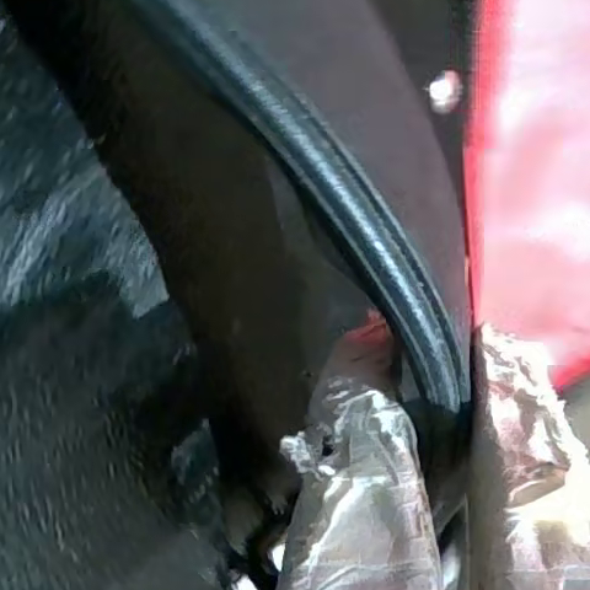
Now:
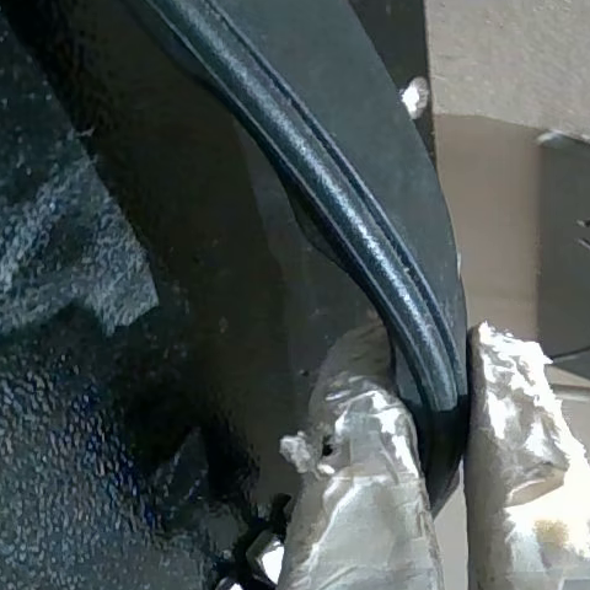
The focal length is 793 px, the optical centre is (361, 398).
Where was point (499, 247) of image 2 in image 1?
out of view
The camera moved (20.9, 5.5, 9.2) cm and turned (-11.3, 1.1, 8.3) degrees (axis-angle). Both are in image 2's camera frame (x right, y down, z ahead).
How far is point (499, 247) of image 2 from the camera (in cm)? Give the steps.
Match in image 1: out of view, so can't triangulate
Estimated depth ≈ 36.7 cm
